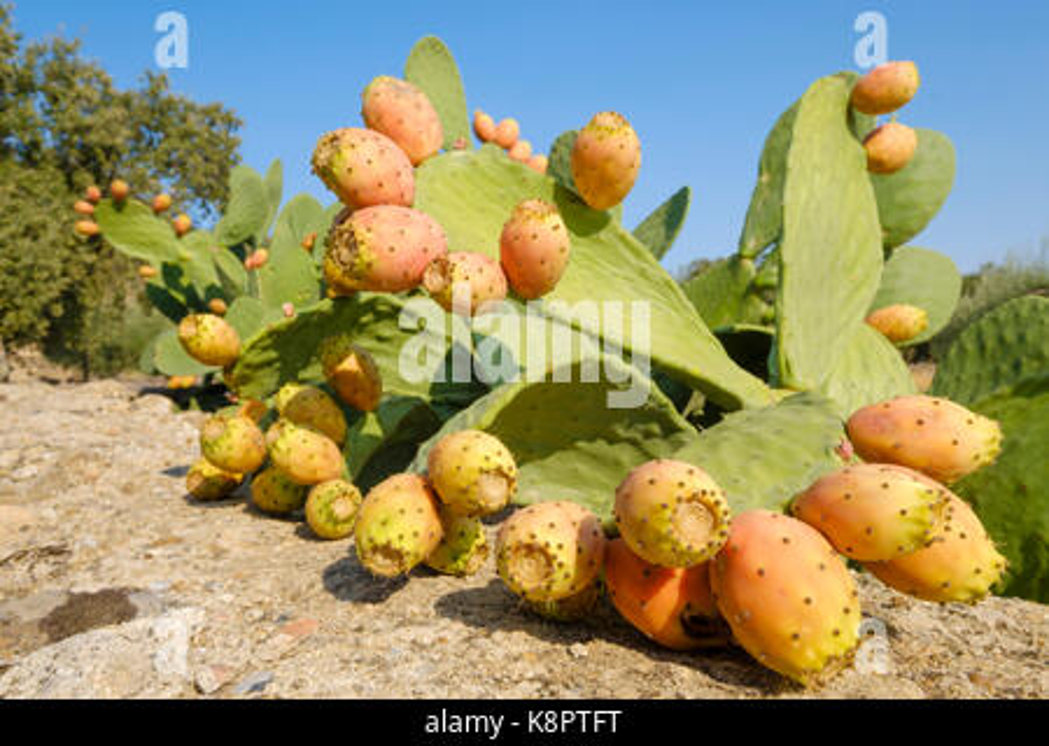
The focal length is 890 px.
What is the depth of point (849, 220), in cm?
63.2
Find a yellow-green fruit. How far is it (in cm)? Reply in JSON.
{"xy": [947, 562], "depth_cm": 38.1}
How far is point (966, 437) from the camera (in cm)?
41.7
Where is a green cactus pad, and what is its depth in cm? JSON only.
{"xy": [588, 271], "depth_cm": 58.5}
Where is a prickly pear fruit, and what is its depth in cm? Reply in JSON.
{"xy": [786, 595], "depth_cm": 35.0}
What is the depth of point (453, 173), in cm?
57.2
